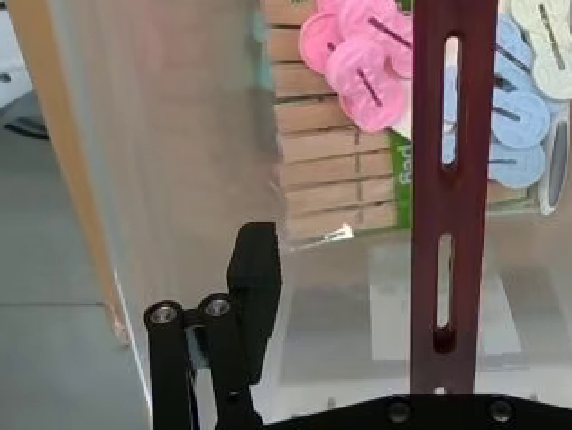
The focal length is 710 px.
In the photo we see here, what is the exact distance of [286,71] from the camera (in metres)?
0.302

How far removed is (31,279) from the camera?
107.4 centimetres

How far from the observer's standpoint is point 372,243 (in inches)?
13.87

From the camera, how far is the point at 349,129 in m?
0.319

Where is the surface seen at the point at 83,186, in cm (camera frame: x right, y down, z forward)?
(-10.5, -1.5, 39.0)

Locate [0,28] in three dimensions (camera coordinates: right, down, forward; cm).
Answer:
(-19.2, -12.7, 50.1)

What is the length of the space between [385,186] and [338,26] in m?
0.087

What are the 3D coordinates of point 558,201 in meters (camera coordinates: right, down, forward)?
(0.139, -0.007, 0.347)

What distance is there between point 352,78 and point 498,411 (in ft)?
0.575

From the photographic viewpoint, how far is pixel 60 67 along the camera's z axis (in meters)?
0.357

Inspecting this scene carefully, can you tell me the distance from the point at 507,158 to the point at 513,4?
0.215 feet

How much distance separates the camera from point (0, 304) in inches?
43.38

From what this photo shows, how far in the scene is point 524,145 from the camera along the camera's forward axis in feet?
0.944

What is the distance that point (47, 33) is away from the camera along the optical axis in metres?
0.348

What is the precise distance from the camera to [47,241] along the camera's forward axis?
3.409 ft
